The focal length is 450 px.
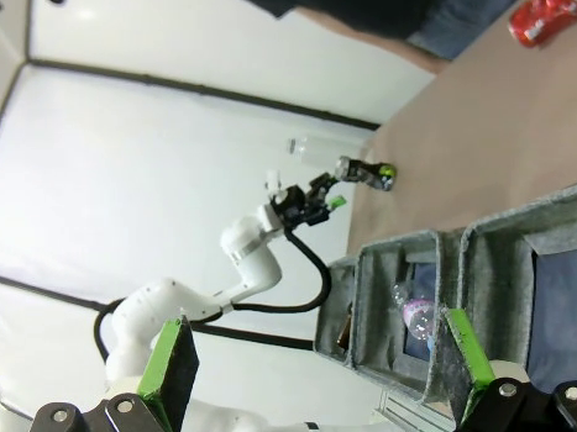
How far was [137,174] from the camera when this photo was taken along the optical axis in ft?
5.194

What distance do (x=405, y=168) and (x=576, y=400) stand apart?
0.864 meters

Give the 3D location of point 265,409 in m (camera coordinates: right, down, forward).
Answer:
(-0.089, 0.713, 1.552)

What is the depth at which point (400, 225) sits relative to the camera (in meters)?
0.896

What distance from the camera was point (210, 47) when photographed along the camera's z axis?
1.532 m

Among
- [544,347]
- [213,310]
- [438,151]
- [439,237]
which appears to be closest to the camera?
[544,347]

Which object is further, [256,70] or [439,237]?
[256,70]

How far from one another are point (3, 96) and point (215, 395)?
1473 mm

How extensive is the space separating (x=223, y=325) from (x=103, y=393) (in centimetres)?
63.7

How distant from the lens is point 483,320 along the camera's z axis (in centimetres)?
45.2

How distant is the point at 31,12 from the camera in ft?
4.863

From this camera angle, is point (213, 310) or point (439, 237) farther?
point (213, 310)

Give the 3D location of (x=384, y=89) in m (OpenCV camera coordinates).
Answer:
(0.358, -0.470, 1.599)

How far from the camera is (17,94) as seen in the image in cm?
157.6

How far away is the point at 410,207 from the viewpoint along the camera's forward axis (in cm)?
86.3

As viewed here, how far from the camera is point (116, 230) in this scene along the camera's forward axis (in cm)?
153.2

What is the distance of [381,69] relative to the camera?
1.524 m

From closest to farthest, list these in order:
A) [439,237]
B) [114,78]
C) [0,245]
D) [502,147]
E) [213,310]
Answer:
[439,237], [502,147], [213,310], [0,245], [114,78]

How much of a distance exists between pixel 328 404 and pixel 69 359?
1.006 metres

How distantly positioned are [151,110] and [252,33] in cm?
49.4

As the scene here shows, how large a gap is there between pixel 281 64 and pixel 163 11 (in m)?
0.467

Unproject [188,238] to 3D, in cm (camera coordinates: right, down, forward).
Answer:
(-35.4, 8.2, 156.3)

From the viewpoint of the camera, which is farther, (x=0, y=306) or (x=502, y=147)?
(x=0, y=306)
